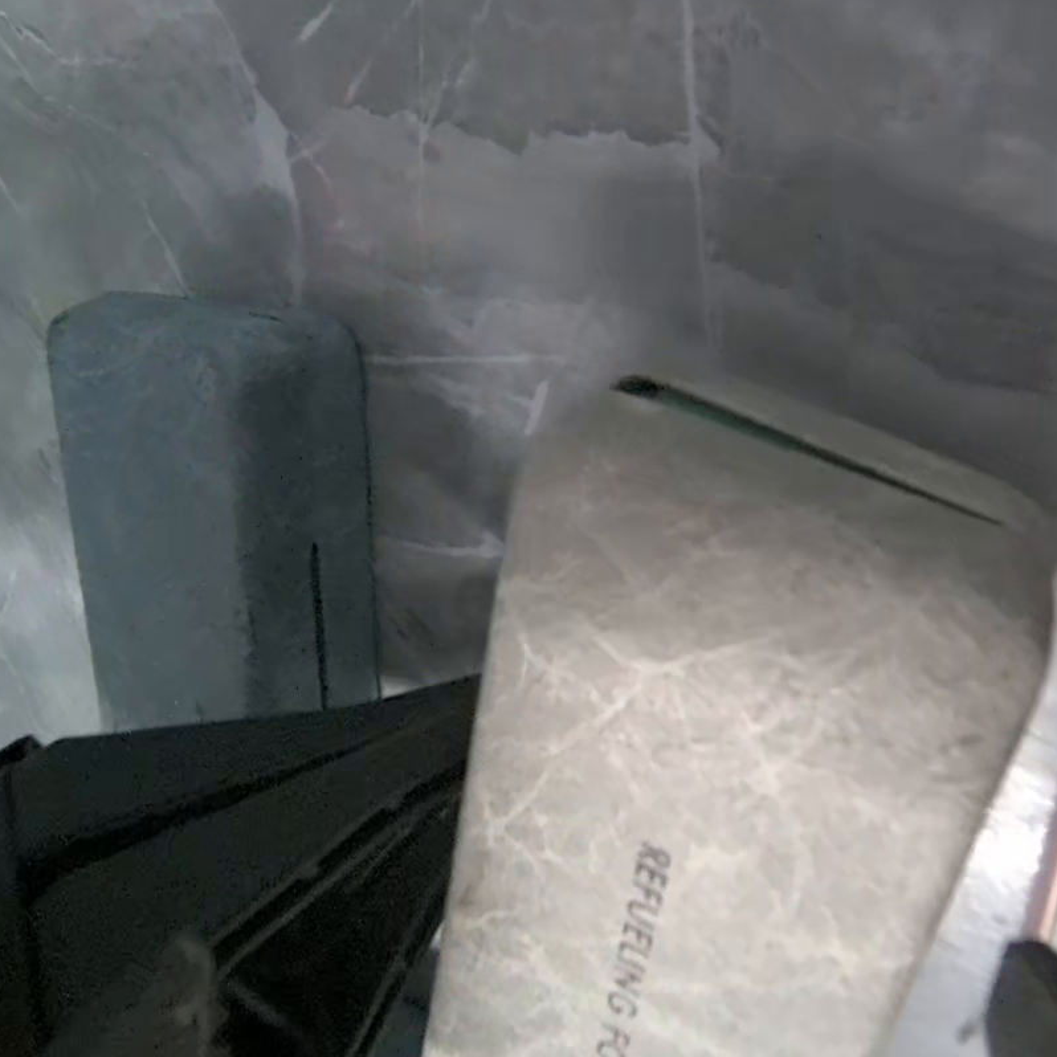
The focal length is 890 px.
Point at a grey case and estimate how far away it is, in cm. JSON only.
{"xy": [768, 629], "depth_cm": 9.7}
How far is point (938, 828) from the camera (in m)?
0.097
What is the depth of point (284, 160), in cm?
19.1
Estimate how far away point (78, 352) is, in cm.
18.4
